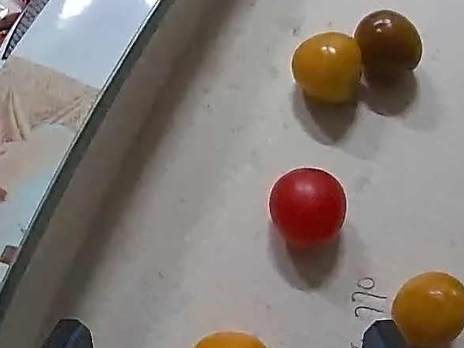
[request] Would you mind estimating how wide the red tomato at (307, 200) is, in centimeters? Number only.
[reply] 2.1
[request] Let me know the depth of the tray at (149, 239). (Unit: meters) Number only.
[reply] 0.145
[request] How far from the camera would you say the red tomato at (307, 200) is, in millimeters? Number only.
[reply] 127
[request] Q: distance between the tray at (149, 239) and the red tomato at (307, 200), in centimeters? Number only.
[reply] 4.9
